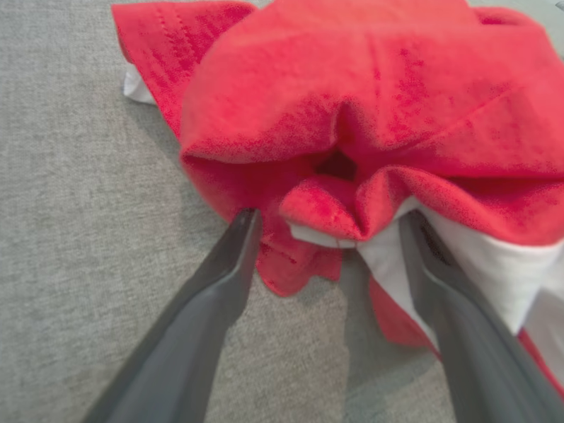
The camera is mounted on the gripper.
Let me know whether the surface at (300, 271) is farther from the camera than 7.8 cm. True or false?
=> True.
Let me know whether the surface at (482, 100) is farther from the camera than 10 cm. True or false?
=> False.
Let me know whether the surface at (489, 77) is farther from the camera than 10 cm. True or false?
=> False.
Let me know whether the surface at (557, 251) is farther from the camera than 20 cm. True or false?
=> False.
